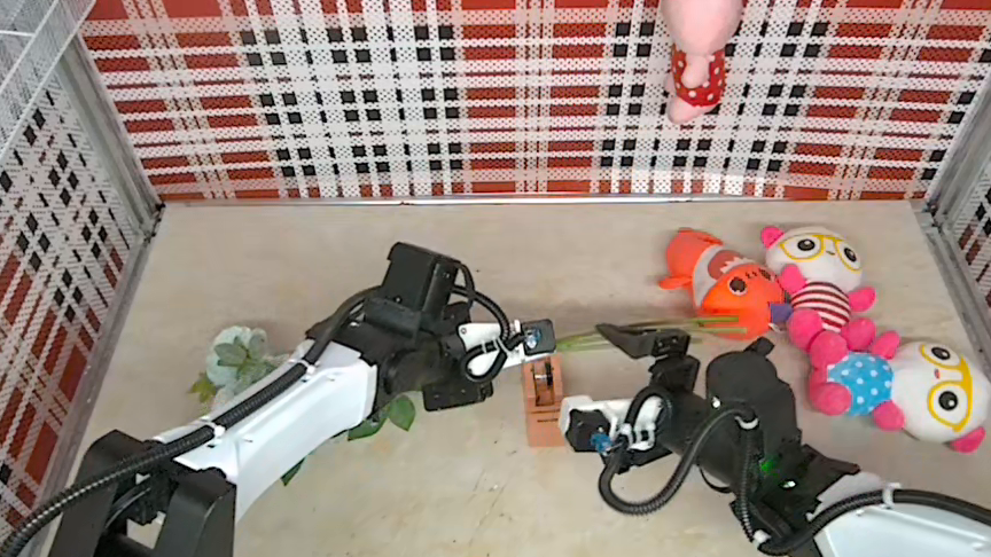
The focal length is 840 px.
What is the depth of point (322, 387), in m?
0.600
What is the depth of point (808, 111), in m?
1.183
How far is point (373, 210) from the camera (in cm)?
127.8
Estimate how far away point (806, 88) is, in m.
1.147
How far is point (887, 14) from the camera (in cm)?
104.7
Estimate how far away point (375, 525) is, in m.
0.926
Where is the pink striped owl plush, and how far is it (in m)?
(820, 271), 1.063 m
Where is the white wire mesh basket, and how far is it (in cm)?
(15, 33), 79.6 cm
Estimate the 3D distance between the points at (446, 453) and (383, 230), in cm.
38.2
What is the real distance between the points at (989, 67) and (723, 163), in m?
0.362
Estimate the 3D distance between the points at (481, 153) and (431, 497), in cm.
53.0
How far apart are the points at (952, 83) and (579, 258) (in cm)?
54.9
